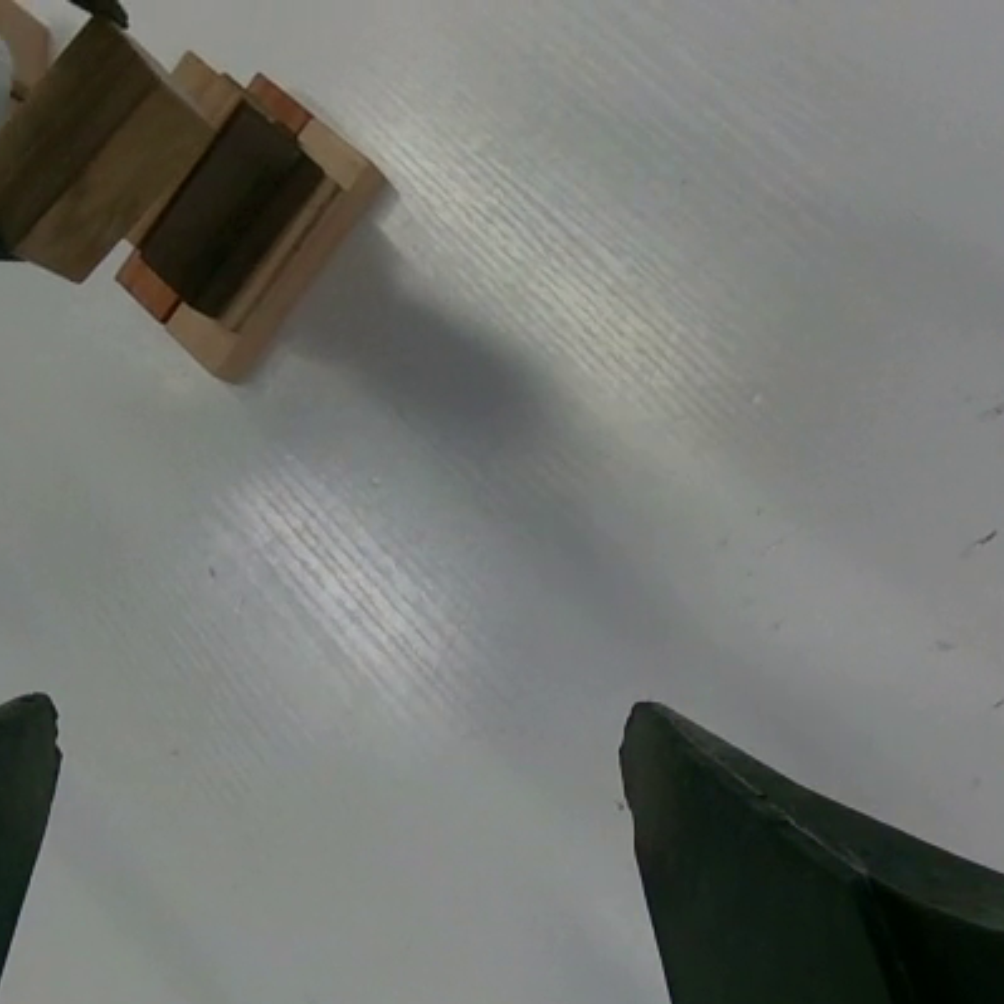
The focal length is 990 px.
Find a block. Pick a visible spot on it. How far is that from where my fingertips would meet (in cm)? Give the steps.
Where the fingertips would meet: pixel (336, 721), depth ≈ 14.9 cm
Block: pixel (104, 139), depth ≈ 24.7 cm
Ahead = object depth - fingertip depth = 24.7 - 14.9 = 9.8 cm
Right of the fingertips ≈ -6.2 cm
Down from the fingertips ≈ -13.4 cm
Distance = sqrt(ahead^2 + right^2 + down^2) = sqrt(9.8^2 + (-6.2)^2 + (-13.4)^2) = 17.7 cm
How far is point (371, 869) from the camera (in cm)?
33.2
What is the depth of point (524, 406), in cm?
31.4
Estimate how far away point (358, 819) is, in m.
0.33
